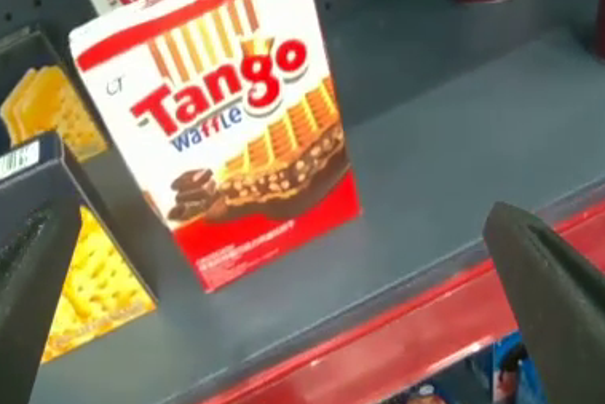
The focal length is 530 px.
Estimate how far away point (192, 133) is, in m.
0.23
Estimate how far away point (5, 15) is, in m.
0.39
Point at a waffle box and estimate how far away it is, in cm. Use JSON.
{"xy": [203, 66], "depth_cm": 21.2}
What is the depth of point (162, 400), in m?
0.25
